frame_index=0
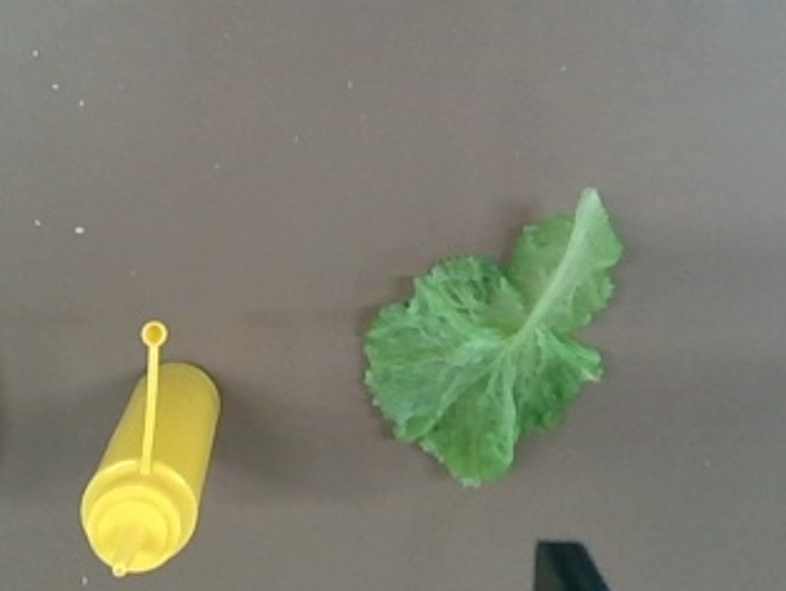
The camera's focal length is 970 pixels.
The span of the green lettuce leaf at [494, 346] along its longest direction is sixteen centimetres.
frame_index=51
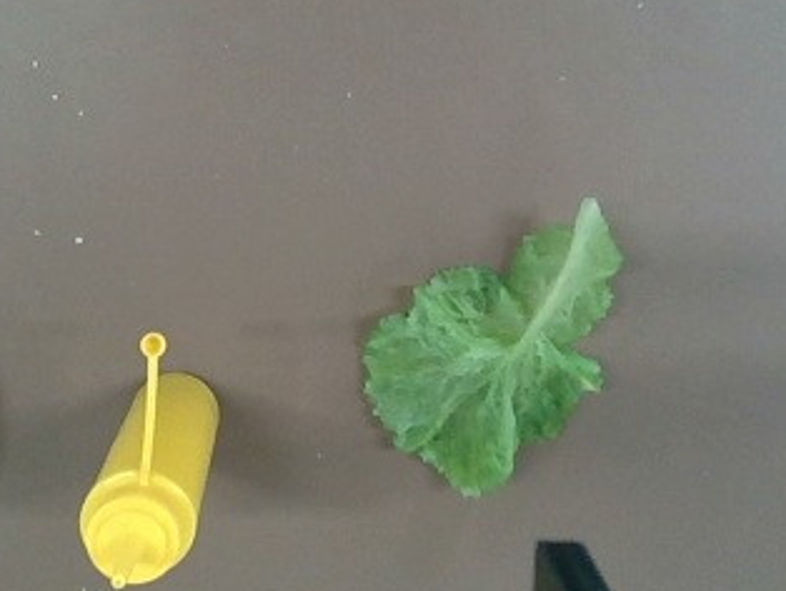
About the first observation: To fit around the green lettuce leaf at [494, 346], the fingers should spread eleven centimetres.
